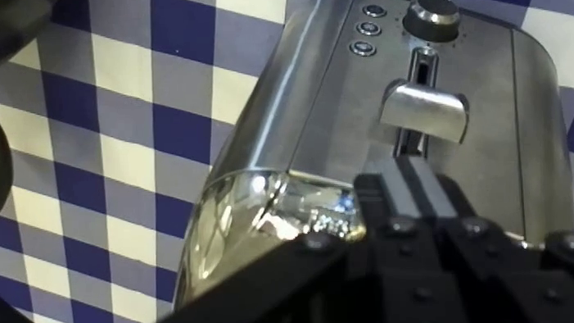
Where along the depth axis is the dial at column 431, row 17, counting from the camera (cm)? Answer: 27.7cm.
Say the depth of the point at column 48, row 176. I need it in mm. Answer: 492mm.
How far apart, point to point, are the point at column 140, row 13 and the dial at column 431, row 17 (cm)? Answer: 19.6cm.
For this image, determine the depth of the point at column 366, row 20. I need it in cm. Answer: 29.3cm.
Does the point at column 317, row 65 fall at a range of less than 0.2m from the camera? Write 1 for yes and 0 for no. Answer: 0
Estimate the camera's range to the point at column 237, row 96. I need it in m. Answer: 0.400m.
